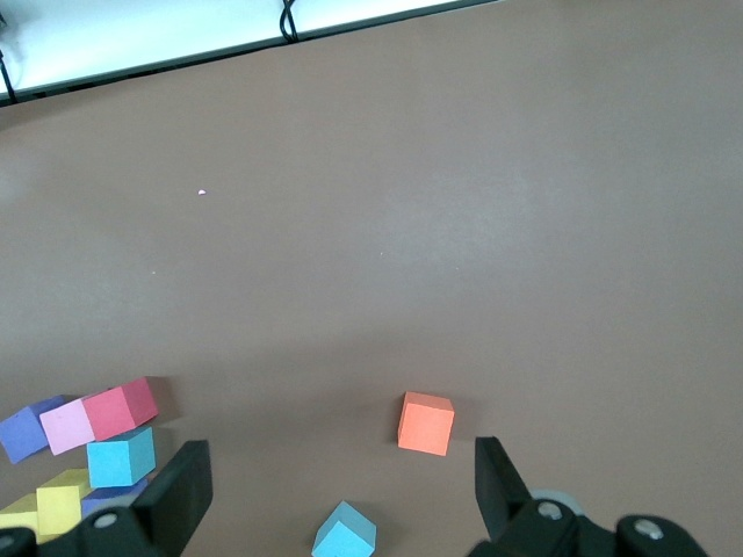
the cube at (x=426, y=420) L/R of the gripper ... Right.
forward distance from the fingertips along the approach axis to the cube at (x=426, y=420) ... 39.3 cm.
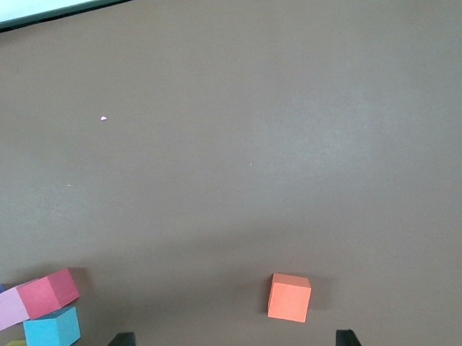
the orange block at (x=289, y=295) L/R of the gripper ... Right.
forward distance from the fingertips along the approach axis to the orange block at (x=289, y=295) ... 37.4 cm.
